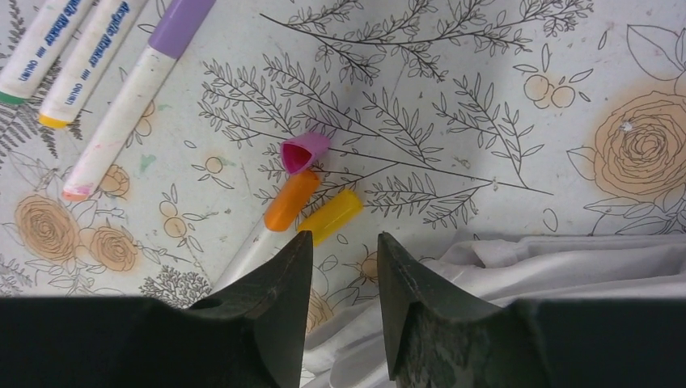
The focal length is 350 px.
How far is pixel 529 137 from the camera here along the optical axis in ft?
0.452

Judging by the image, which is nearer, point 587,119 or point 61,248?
point 587,119

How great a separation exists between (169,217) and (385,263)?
0.401 feet

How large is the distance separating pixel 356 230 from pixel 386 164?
0.111ft

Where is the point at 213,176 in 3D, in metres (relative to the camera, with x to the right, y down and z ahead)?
(-0.063, -0.010, 0.166)

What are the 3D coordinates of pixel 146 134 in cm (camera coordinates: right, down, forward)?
(-9.5, -3.0, 16.6)

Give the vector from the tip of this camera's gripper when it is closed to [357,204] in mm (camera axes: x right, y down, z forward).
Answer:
(6, -15, 4)

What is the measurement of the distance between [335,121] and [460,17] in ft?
0.203

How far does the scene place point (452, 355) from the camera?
50mm

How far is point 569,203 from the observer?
14.2 cm

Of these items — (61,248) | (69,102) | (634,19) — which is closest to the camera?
(634,19)

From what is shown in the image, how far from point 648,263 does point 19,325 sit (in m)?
0.176

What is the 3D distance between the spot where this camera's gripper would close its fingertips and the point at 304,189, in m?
0.027

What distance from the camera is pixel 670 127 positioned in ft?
0.422

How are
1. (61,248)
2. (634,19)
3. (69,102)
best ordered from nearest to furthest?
(634,19)
(69,102)
(61,248)

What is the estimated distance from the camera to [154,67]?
146 millimetres

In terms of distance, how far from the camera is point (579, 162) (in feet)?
0.451

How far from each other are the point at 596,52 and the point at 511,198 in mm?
61

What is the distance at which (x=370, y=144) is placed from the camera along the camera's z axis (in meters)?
0.149

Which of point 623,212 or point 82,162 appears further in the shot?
point 82,162

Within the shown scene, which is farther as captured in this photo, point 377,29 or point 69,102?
point 69,102

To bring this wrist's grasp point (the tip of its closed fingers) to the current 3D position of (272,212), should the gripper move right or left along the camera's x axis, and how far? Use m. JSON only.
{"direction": "left", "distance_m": 0.032}

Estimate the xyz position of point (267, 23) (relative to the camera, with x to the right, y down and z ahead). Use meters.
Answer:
(-0.032, -0.071, 0.142)

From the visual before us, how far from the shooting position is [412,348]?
6.6 centimetres

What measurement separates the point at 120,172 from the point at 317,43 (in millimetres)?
118

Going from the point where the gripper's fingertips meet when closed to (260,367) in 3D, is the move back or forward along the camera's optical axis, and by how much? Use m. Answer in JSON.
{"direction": "back", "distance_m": 0.089}

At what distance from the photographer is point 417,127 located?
0.144 m
